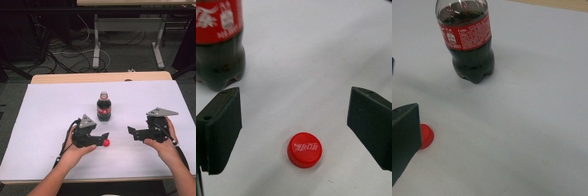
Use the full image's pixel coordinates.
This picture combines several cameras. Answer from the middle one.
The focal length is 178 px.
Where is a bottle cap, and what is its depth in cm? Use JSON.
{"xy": [304, 149], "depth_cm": 15.9}
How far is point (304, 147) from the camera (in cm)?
16.0
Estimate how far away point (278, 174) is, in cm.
15.4
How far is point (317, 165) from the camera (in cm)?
16.2
